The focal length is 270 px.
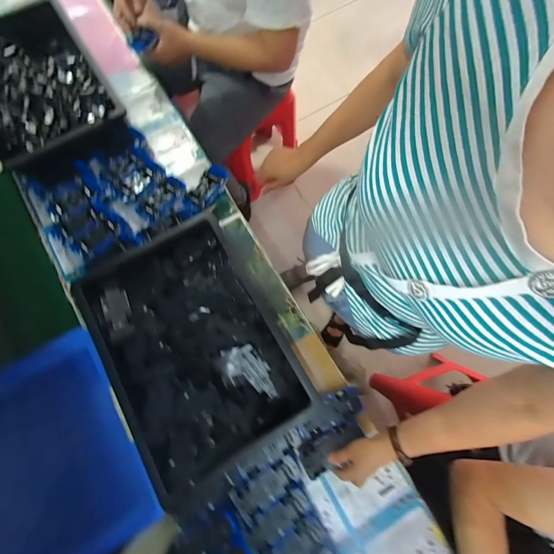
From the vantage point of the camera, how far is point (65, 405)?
0.69 metres

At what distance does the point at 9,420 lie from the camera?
63.6cm

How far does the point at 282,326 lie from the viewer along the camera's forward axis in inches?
23.58

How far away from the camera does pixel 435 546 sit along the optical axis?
502mm

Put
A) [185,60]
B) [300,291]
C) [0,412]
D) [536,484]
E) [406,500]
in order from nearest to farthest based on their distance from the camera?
[536,484] → [406,500] → [0,412] → [185,60] → [300,291]

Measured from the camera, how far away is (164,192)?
2.065 ft

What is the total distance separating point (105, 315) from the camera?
53.0cm

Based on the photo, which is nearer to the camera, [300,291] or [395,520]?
[395,520]

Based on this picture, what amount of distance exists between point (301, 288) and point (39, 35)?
123.4 cm

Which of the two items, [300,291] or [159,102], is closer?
[159,102]

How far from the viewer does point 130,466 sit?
1.929 ft

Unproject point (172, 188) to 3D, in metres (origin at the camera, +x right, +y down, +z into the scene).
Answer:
(-0.248, -0.210, 0.630)

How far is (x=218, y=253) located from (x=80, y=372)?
536 millimetres

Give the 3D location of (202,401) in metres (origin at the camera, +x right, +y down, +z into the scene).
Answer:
(-0.130, 0.216, 0.461)

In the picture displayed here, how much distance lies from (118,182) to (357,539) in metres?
0.92

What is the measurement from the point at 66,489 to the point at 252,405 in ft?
1.53

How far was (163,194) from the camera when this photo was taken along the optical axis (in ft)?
2.06

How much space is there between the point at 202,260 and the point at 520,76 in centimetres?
53.3

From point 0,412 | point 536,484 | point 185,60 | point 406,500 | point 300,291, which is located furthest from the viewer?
point 300,291

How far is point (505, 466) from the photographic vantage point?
0.48 m

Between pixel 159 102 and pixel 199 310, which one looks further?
pixel 159 102

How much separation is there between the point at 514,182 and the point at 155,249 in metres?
0.56

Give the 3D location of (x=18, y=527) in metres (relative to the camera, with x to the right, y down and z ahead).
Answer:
(-0.504, 0.489, 0.517)
